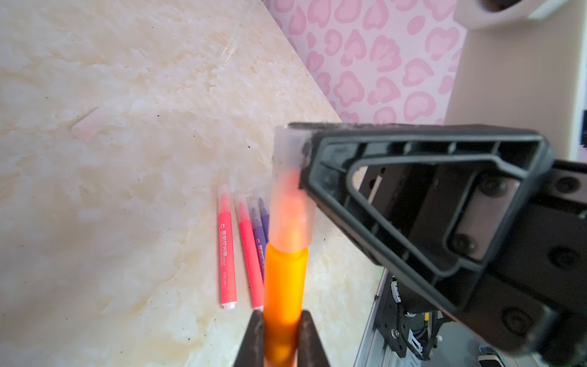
Which sits closer to the camera, the surface at (233, 319) or the surface at (242, 350), in this frame? The surface at (242, 350)
Which sits closer to the camera, the surface at (296, 58) or the surface at (303, 139), in this frame? The surface at (303, 139)
Which sits closer to the camera, the surface at (335, 1) or the surface at (505, 286), in this frame? The surface at (505, 286)
What's the distance from my viewpoint to the surface at (428, 55)? Around 578 mm
Distance, the surface at (233, 319) to the surface at (242, 350)? Around 194 mm
Roughly how far is the surface at (296, 58) from the surface at (335, 1) in the actual scene? Around 164 mm
